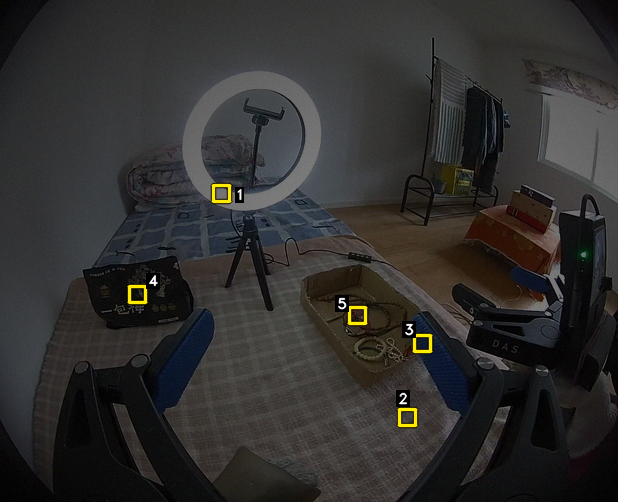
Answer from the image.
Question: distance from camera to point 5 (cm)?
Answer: 41.1 centimetres.

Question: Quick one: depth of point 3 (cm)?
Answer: 9.5 centimetres.

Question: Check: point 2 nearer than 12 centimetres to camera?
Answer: No.

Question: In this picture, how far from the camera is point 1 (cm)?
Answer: 39.1 centimetres.

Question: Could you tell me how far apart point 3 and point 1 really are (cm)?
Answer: 38.5 centimetres.

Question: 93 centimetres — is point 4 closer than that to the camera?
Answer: Yes.

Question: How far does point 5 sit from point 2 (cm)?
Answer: 20.8 centimetres.

